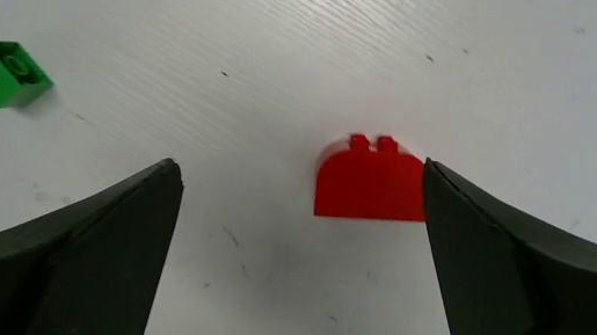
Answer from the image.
If you edit the photo so the red lego at (364, 181) and the small green brick at (7, 77) trade places, would the small green brick at (7, 77) then be on the right or left of the red lego at (364, 181)?
[A] left
[B] right
[B]
If a robot asked for the item further right, in the camera's view, chose wrongly, which did it take, the small green brick at (7, 77) or the red lego at (364, 181)?
[A] the small green brick
[B] the red lego
[A]
After rotating the image 180 degrees, would the red lego at (364, 181) be shown lower than the small green brick at (7, 77)?
[A] no
[B] yes
[A]
